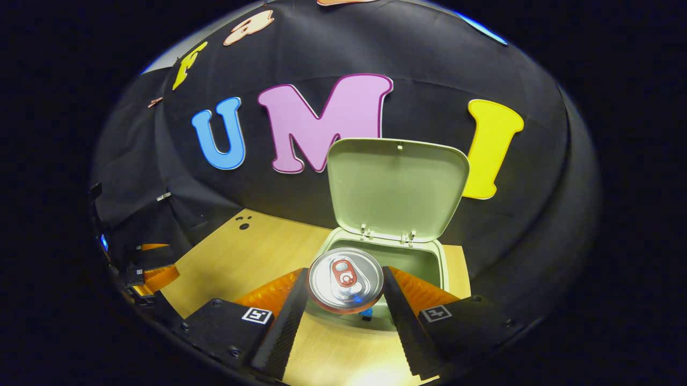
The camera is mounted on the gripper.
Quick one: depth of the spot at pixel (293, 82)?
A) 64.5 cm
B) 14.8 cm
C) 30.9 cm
C) 30.9 cm
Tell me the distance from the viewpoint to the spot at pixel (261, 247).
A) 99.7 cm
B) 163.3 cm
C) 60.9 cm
C) 60.9 cm
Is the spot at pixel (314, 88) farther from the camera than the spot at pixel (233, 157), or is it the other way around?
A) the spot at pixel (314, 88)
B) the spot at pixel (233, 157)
B) the spot at pixel (233, 157)
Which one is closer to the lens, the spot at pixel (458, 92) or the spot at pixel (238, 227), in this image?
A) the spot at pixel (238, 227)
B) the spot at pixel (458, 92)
B) the spot at pixel (458, 92)
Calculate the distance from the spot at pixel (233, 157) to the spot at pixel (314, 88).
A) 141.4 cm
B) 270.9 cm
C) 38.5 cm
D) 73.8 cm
C) 38.5 cm
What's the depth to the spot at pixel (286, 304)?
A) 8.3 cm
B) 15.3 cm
A) 8.3 cm
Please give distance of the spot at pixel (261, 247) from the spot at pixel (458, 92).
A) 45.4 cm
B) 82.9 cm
B) 82.9 cm
